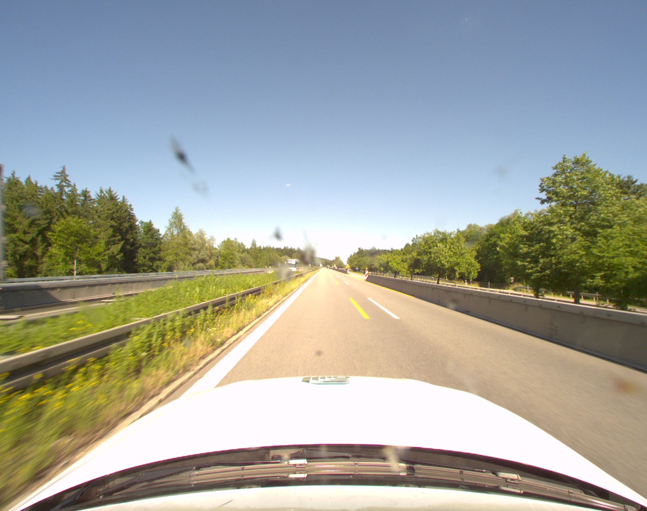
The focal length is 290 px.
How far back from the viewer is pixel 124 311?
15.4ft

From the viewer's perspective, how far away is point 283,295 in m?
14.2

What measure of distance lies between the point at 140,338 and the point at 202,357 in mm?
976

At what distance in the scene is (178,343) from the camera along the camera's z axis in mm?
4224

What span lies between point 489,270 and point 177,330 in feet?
260

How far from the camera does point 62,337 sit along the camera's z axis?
10.5ft

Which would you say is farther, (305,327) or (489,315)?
(489,315)

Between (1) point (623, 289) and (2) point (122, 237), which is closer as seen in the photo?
(1) point (623, 289)

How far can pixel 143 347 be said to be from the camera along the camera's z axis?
12.5ft

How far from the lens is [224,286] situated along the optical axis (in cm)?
900

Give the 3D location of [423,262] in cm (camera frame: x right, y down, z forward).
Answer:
(1023, 76, 3038)

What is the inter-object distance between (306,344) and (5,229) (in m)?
8.35

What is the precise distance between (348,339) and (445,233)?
87.7 ft

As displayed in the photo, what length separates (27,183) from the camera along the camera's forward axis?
8110 millimetres

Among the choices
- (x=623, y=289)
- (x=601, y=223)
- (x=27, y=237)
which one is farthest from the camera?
(x=601, y=223)

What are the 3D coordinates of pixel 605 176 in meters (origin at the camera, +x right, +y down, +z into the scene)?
(14.21, -3.91, 15.06)

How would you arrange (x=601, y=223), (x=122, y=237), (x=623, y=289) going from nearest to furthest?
(x=623, y=289) → (x=601, y=223) → (x=122, y=237)

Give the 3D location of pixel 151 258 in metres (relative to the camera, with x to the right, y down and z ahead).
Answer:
(-42.35, 0.77, 72.40)

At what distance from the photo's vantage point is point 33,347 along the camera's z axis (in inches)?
120

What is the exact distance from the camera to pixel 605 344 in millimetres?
4817

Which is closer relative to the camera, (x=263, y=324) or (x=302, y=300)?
(x=263, y=324)

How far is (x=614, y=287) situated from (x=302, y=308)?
42.5ft

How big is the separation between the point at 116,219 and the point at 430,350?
7190 cm
